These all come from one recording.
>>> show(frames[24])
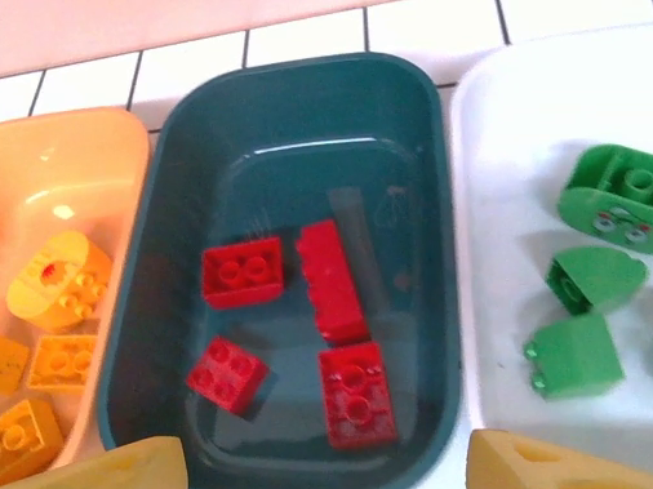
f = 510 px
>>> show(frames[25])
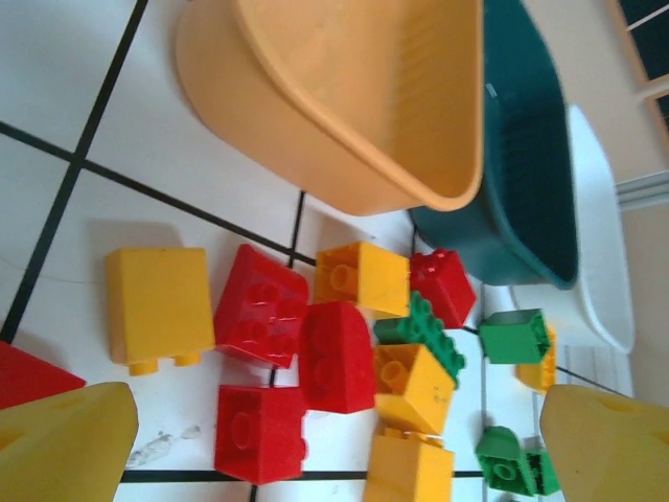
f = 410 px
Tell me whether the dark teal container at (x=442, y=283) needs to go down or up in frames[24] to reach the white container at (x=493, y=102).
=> up
